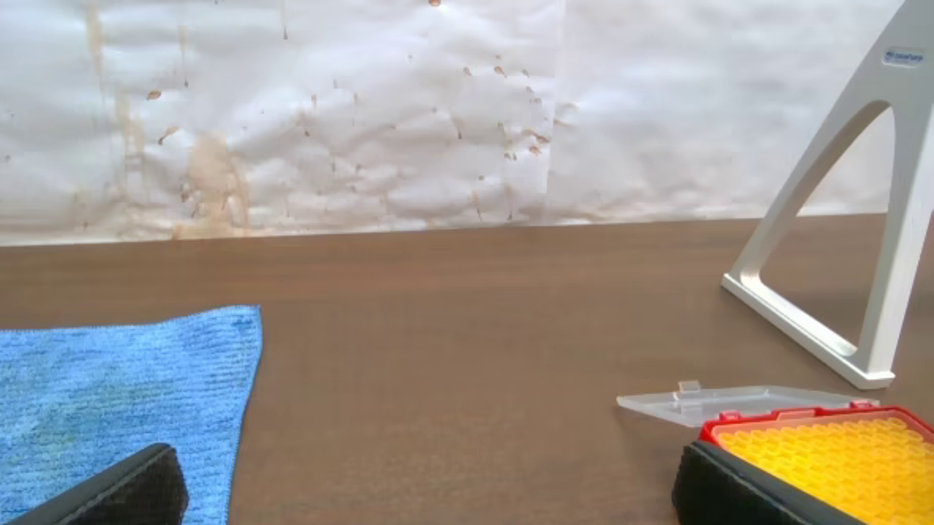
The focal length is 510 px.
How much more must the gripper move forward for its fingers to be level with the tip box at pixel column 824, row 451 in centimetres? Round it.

13 cm

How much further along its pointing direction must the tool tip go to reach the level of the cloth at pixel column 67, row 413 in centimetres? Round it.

18 cm

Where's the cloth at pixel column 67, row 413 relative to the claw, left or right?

Left

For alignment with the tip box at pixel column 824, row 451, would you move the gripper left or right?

Right

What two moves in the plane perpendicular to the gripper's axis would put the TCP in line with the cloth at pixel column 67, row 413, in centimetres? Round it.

Left by 25 cm, then down by 15 cm

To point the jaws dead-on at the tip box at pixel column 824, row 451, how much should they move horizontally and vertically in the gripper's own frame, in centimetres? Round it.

Right by 19 cm, then down by 11 cm

